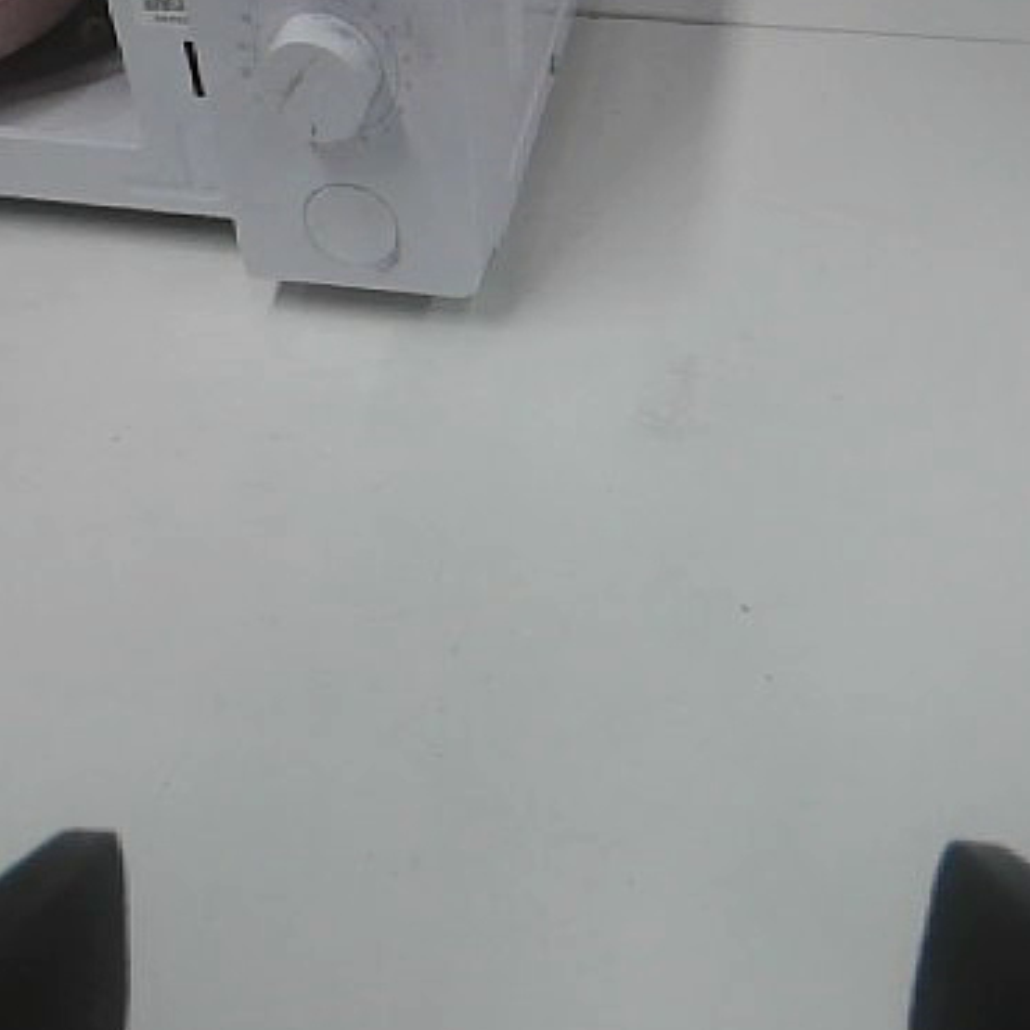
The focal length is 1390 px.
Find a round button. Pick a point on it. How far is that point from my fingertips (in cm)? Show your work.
Where the fingertips would meet: pixel (534, 936), depth ≈ 12.0 cm
Round button: pixel (324, 82), depth ≈ 44.2 cm
Forward = object depth - fingertip depth = 44.2 - 12.0 = 32.2 cm
Right of the fingertips ≈ -6.6 cm
Down from the fingertips ≈ -18.7 cm
Total distance = √(forward² + right² + down²) = √(32.2² + (-6.6)² + (-18.7)²) = 37.8 cm
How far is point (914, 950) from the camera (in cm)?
36.9
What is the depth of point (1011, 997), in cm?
10.4
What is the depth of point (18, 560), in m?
0.466
